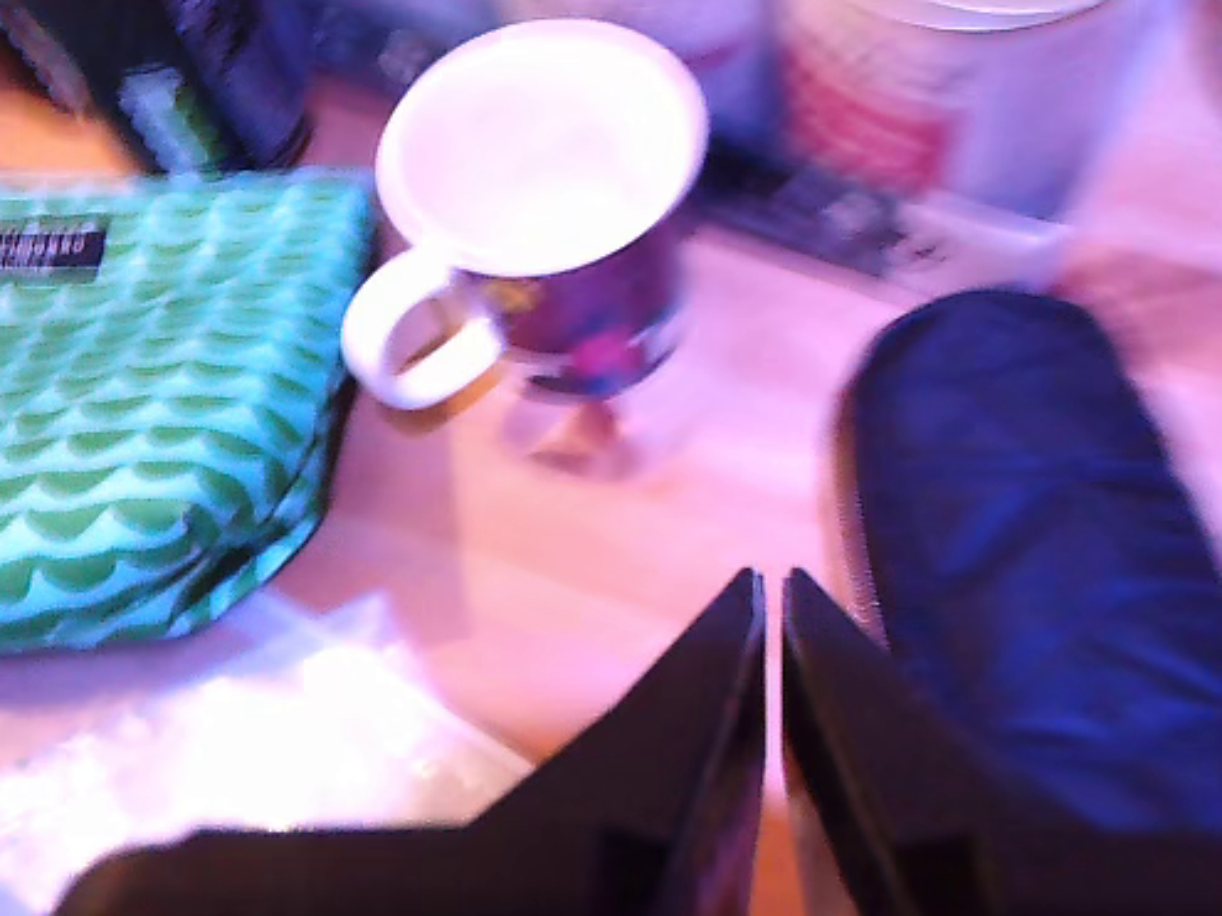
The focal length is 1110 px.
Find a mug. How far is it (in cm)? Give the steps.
Location: (536, 159)
Edges: (506, 354), (555, 22)
Span in pixels = √((555 - 506)² + (354 - 22)²) = 336 px
True span ≈ 9.4 cm
Depth = focal length · true span / span in pixels = 1110 · 9.4 / 336 = 31.1 cm
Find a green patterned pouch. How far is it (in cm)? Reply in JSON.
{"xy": [149, 369], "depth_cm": 30.5}
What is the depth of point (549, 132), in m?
0.297
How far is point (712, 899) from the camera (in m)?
0.093
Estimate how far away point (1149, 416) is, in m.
0.285
